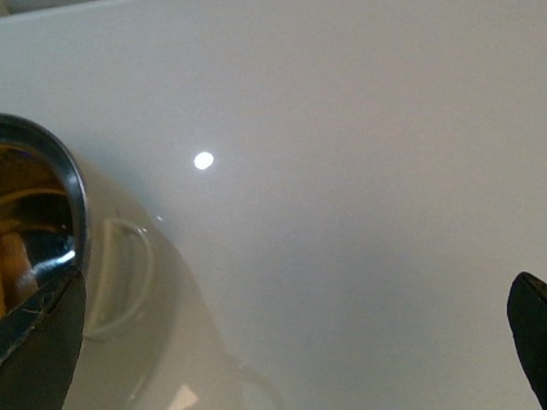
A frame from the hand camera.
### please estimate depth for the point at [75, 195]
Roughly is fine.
32 cm

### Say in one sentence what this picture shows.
It shows a cup-like vessel with a shiny, dark interior and a looped handle at the left of a glossy pale surface, with dark gripper fingertips at the edges.

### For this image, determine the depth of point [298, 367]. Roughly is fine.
39 cm

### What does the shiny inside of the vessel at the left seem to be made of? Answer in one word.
Metal

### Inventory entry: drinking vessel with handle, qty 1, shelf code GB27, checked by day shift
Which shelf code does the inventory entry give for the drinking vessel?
GB27

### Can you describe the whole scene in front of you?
A smooth, glossy, pale surface fills most of the view, with a small bright spot of reflected light near the top. At the left, partly cut off, is a pale cup-like vessel with a looped handle and a shiny interior showing brown and dark tones. Your dark gripper fingertips come in at the lower left and the right edge.

